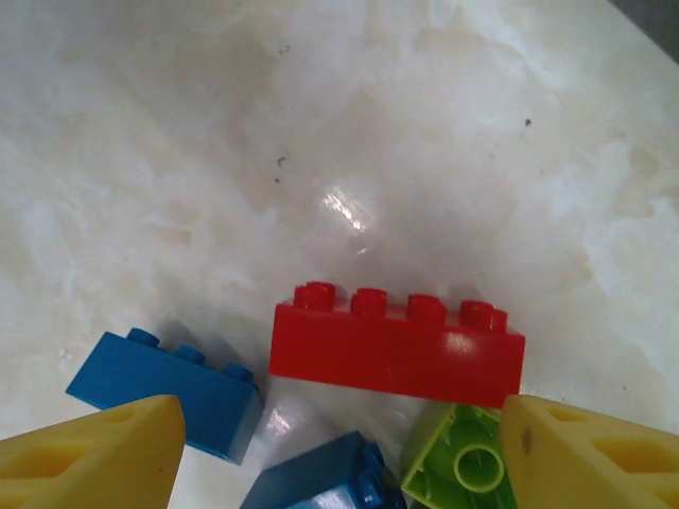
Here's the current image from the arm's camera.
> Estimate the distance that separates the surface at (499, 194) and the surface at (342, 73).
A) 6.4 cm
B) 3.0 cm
A
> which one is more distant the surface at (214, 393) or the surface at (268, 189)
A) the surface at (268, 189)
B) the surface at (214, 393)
A
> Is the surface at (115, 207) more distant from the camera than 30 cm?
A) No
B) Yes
A
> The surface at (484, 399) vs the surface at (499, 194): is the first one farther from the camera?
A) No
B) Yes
A
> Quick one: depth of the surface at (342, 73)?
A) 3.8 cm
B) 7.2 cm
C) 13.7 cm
C
